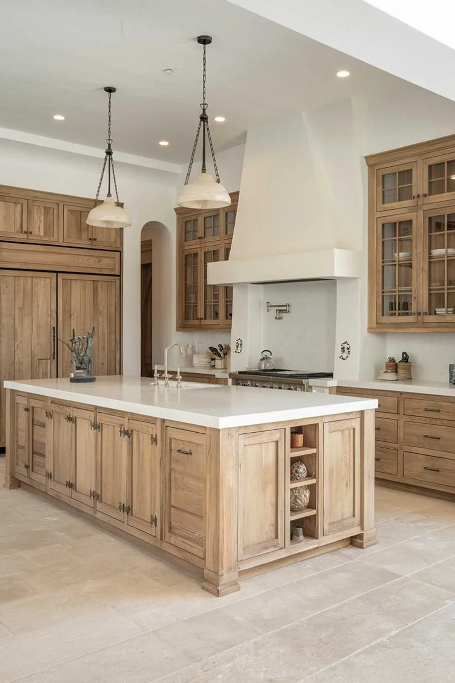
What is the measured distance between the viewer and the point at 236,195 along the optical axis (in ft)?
23.3

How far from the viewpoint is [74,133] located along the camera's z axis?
21.2ft

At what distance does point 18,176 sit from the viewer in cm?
689

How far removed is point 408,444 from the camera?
514 centimetres

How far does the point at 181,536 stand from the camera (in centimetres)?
341

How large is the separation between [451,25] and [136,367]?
5733 mm

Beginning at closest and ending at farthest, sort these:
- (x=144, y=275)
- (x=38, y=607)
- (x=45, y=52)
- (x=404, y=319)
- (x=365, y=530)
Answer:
(x=38, y=607) < (x=365, y=530) < (x=45, y=52) < (x=404, y=319) < (x=144, y=275)

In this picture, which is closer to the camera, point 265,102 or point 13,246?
point 265,102

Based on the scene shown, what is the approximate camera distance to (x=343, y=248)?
5764 mm

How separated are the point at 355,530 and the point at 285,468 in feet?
2.35

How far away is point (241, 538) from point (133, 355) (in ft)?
16.4

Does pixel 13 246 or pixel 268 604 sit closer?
pixel 268 604

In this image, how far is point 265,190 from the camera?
6376mm

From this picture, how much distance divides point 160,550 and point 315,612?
41.2 inches

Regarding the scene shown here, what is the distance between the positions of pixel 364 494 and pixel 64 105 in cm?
422

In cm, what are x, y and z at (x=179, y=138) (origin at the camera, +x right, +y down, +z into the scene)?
(-51, -215, 667)

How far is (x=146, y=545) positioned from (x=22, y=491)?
6.30 feet

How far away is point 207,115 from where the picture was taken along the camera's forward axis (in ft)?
19.8

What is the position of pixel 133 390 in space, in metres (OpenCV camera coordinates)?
(-0.65, 0.34, 4.43)

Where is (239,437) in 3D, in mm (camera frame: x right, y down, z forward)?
(63, 480, 3204)

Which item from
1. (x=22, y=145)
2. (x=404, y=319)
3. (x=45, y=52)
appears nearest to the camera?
(x=45, y=52)

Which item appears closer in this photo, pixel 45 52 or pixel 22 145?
pixel 45 52

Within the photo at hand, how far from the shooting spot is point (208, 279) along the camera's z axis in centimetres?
693
